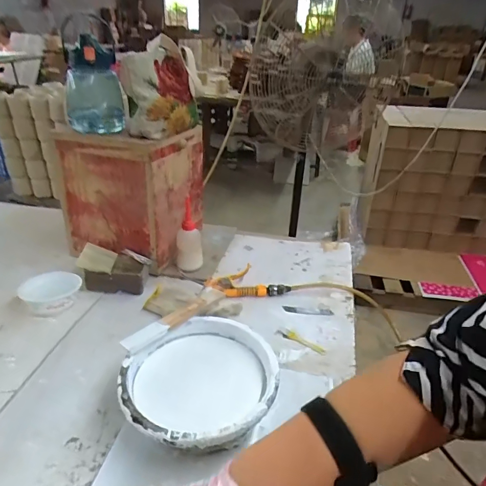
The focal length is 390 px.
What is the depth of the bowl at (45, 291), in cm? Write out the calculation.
Opposite edges: (21, 300), (82, 280)
Actual size ~ 13.1 cm
Size in the image = sqrt((82 - 21)**2 + (300 - 280)**2) = 64 px
Distance from the camera = focal length * actual size / size in the image = 390 * 13.1 / 64 = 79.8 cm
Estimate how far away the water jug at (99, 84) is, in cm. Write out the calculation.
Opposite edges: (91, 34), (91, 133)
Actual size ~ 21.4 cm
Size in the image = 133 - 34 = 99 px
Distance from the camera = focal length * actual size / size in the image = 390 * 21.4 / 99 = 84.3 cm
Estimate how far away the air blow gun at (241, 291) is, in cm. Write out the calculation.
Opposite edges: (206, 287), (287, 285)
Actual size ~ 18.5 cm
Size in the image = sqrt((287 - 206)**2 + (287 - 285)**2) = 81 px
Distance from the camera = focal length * actual size / size in the image = 390 * 18.5 / 81 = 89.1 cm
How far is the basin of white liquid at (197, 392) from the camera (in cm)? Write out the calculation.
Opposite edges: (116, 383), (279, 383)
Actual size ~ 24.0 cm
Size in the image = 279 - 116 = 163 px
Distance from the camera = focal length * actual size / size in the image = 390 * 24.0 / 163 = 57.4 cm
